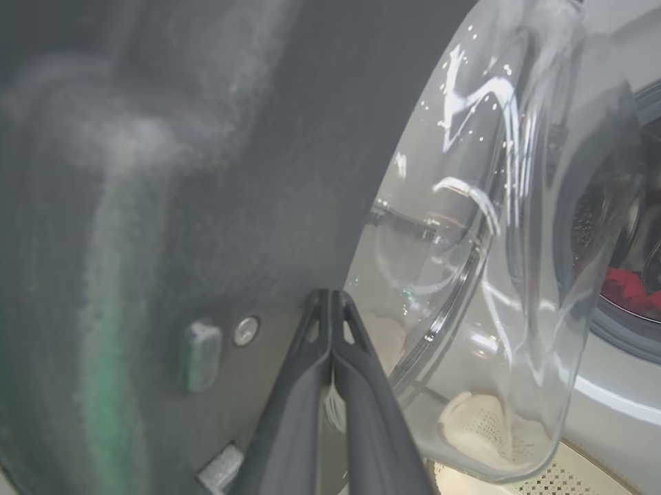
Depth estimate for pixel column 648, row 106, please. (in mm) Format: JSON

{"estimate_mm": 350}

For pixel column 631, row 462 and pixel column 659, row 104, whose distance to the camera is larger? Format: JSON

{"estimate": "pixel column 631, row 462"}

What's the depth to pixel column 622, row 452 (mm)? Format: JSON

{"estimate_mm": 439}

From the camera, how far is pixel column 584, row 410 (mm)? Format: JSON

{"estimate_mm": 463}

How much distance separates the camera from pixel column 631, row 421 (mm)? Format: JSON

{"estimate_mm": 427}

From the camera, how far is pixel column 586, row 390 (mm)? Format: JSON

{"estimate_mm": 456}

